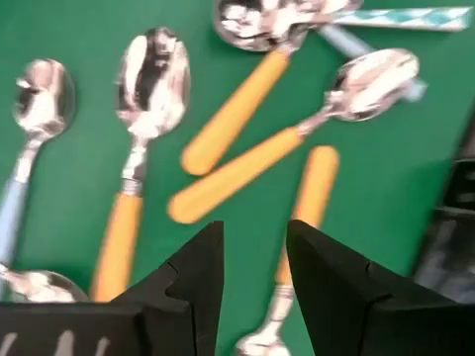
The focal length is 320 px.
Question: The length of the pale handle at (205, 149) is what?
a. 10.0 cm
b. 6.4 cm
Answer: a

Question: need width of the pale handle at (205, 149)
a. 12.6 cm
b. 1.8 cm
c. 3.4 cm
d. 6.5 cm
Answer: b

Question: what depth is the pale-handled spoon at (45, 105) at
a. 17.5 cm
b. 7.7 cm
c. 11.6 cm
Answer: a

